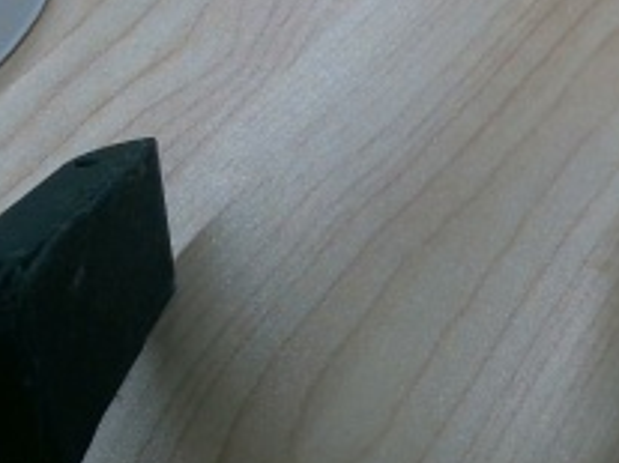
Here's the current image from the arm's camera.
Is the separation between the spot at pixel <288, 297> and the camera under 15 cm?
Yes
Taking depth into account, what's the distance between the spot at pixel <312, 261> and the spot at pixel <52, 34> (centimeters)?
6.6
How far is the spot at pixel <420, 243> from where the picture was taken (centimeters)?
10.1
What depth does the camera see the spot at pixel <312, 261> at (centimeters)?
10.2
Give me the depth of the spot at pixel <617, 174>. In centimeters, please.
10.1
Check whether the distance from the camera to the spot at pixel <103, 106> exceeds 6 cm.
Yes
